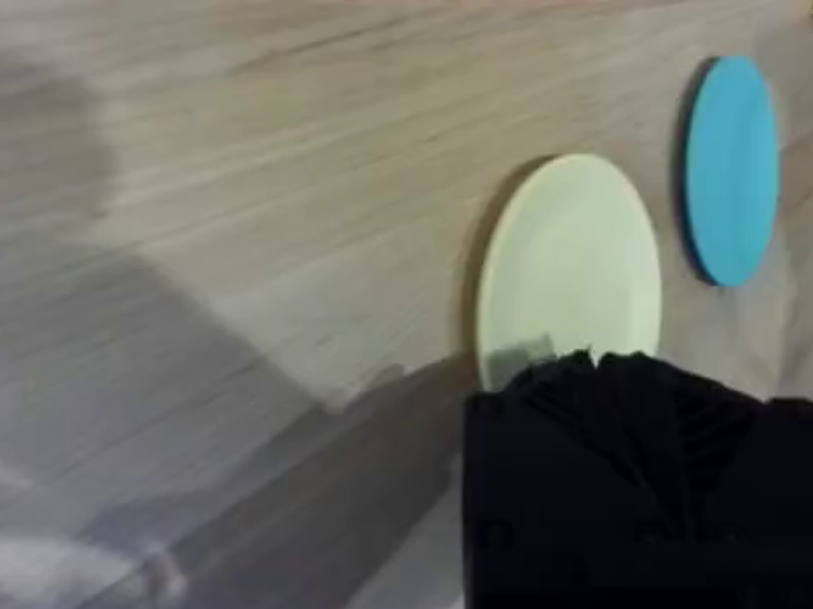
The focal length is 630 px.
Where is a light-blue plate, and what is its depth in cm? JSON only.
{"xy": [731, 163], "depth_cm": 32.6}
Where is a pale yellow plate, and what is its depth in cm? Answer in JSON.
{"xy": [569, 285], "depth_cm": 23.1}
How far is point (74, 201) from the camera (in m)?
0.118
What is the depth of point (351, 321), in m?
0.165
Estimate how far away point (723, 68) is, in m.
0.302
